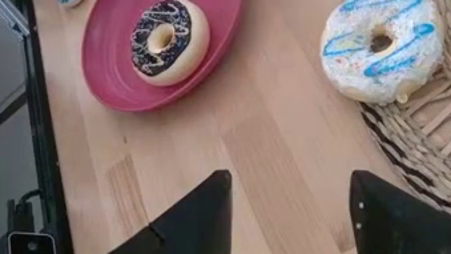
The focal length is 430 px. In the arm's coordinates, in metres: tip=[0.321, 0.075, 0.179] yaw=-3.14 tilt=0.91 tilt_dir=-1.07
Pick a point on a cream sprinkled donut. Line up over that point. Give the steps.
Cream sprinkled donut: at (381, 39)
Going straight down, the gripper lands at: (437, 252)
Offset right in the picture ≈ -0.012 m
Offset up in the picture ≈ 0.140 m
Picture right, in the arm's axes = (cos(yaw), sin(yaw)) = (cos(-3.14), sin(-3.14)) = (-1.000, -0.002)
Picture up, in the arm's axes = (-sin(yaw), cos(yaw)) = (0.002, -1.000)
Move = offset right × picture right + offset up × picture up = -0.012 × (-1.000, -0.002) + 0.140 × (0.002, -1.000) = (0.012, -0.140) m
Goal = tip + move = (0.321, 0.075) + (0.012, -0.140) = (0.333, -0.065) m
Length of the move = √(0.012² + (-0.140)²) = 0.141 m
Lined up before moving (within 0.02 m)? 0.141 ≥ 0.02, so no
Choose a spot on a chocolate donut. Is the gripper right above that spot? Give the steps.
Chocolate donut: at (161, 37)
Going straight down, the gripper lands at: (437, 252)
Offset right in the picture ≈ -0.208 m
Offset up in the picture ≈ 0.198 m
Picture right, in the arm's axes = (cos(yaw), sin(yaw)) = (cos(-3.14), sin(-3.14)) = (-1.000, -0.002)
Picture up, in the arm's axes = (-sin(yaw), cos(yaw)) = (0.002, -1.000)
Move = offset right × picture right + offset up × picture up = -0.208 × (-1.000, -0.002) + 0.198 × (0.002, -1.000) = (0.208, -0.198) m
Goal = tip + move = (0.321, 0.075) + (0.208, -0.198) = (0.529, -0.123) m
Length of the move = √(0.208² + (-0.198)²) = 0.287 m
Lined up (within 0.02 m)? 0.287 ≥ 0.02, so no
